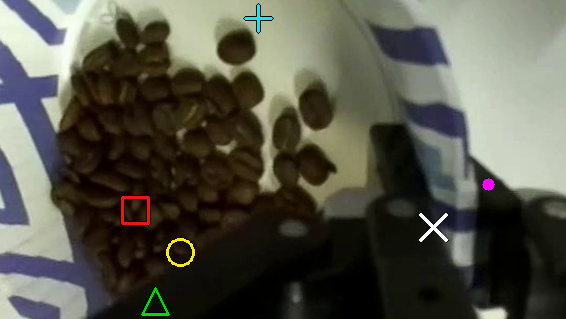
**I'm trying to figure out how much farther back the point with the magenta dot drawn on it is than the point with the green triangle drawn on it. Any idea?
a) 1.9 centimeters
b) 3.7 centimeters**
b

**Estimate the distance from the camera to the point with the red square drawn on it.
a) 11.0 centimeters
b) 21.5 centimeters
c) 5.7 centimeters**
b

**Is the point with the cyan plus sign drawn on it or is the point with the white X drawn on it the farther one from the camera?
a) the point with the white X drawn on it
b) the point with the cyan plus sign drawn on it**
b

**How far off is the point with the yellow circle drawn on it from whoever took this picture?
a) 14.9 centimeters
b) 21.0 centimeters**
b

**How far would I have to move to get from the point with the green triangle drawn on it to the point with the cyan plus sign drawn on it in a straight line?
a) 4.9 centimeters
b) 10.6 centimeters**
b

